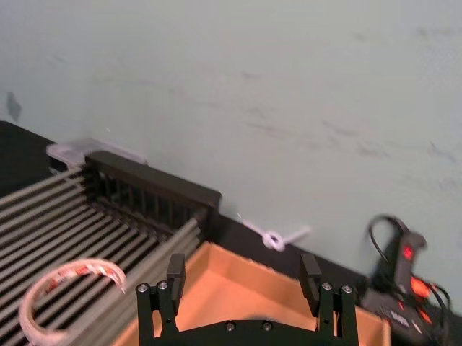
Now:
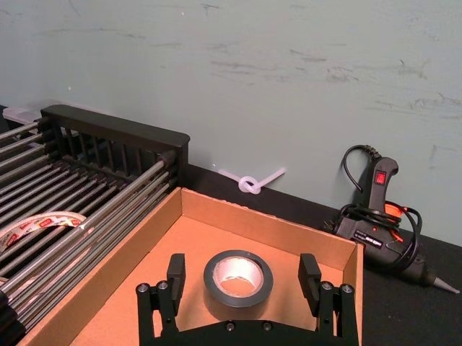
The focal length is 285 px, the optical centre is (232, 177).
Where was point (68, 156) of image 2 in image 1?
[102, 198]
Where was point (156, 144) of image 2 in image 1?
[190, 200]
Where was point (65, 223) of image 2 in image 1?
[99, 272]
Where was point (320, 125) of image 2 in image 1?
[348, 192]
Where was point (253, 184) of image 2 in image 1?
[278, 240]
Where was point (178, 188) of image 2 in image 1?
[207, 243]
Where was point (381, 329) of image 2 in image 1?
out of view
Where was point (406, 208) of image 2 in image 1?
[433, 285]
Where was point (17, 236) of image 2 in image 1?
[55, 282]
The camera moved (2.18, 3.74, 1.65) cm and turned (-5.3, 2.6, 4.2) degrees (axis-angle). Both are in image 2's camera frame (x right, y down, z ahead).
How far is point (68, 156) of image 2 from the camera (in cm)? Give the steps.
In image 1: (102, 198)
Lens distortion: small
With the camera's turn undone = (102, 198) rotated by (5.3, -2.6, -4.2) degrees = (88, 182)
Parallax in y = 182 − 156 = 26 px
Pixels from centre = 182 − 177 = 5 px
Depth = (focal length × move down − pixels from centre × move ahead) ÷ parallax = (285 × 3.74 − 5 × 1.65) ÷ 26 = (1065.9 − 8.25) ÷ 26 = 1057.65 ÷ 26 = 40.7 cm
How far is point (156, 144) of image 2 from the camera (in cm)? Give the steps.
In image 1: (190, 200)
Lens distortion: small
With the camera's turn undone = (190, 200) rotated by (5.3, -2.6, -4.2) degrees = (178, 177)
Parallax in y = 177 − 144 = 33 px
Pixels from centre = 177 − 177 = 0 px
Depth = (focal length × move down − pixels from centre × move ahead) ÷ parallax = (285 × 3.74 − 0 × 1.65) ÷ 33 = (1065.9 − 0) ÷ 33 = 1065.9 ÷ 33 = 32.3 cm
